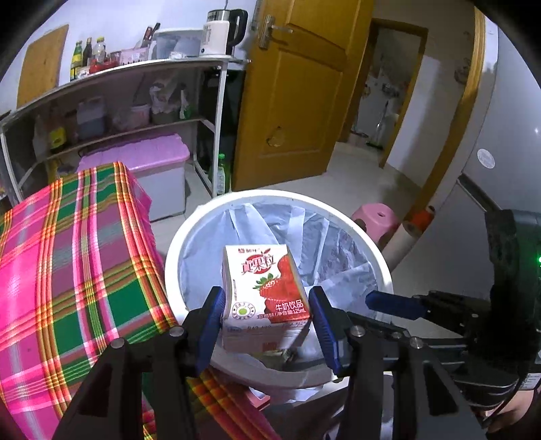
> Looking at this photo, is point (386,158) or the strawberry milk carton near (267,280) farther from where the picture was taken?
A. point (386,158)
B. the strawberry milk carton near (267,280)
A
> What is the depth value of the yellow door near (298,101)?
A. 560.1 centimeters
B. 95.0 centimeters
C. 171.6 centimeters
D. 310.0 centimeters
B
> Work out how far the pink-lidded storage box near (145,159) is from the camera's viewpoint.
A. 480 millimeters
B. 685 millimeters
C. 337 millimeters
B
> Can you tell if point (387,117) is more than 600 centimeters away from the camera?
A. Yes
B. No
B
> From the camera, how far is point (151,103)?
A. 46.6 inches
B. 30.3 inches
B
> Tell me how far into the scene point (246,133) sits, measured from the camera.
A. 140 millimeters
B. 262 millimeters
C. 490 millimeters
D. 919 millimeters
D
